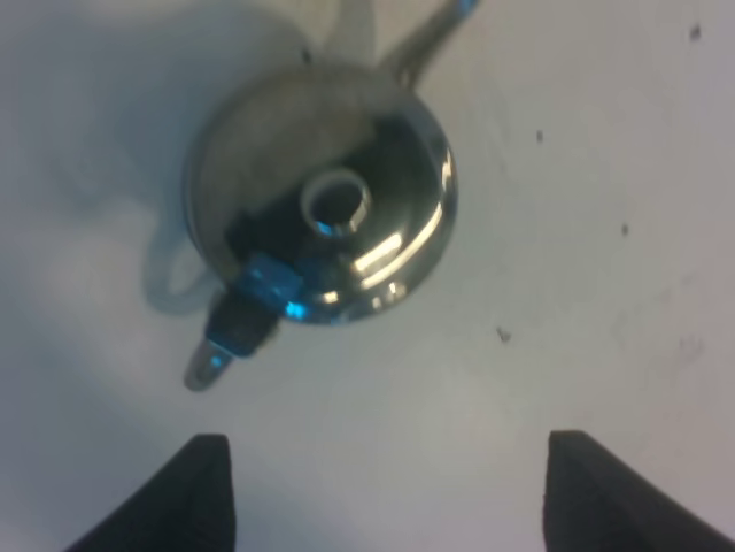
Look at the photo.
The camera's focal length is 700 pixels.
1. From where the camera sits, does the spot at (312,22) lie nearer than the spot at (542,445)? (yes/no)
Yes
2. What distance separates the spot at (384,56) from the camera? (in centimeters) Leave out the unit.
27.2
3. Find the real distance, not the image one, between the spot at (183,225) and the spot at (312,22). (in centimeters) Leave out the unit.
9.3
